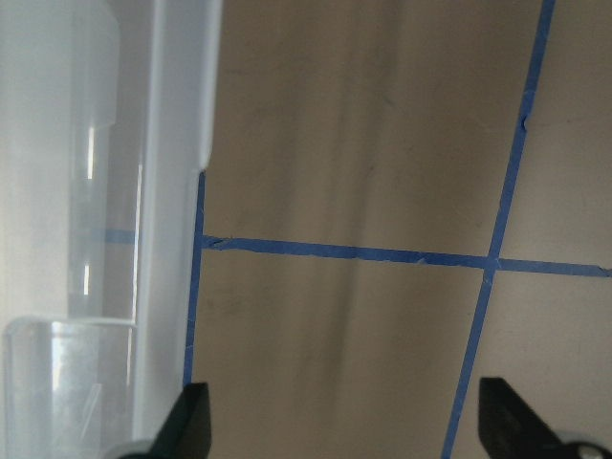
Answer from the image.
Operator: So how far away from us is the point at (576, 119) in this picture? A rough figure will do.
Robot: The point at (576, 119) sits about 14 inches away.
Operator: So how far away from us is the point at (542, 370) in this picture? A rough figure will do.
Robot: The point at (542, 370) sits about 16 inches away.
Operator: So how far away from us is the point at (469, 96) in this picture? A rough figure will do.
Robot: The point at (469, 96) sits about 13 inches away.
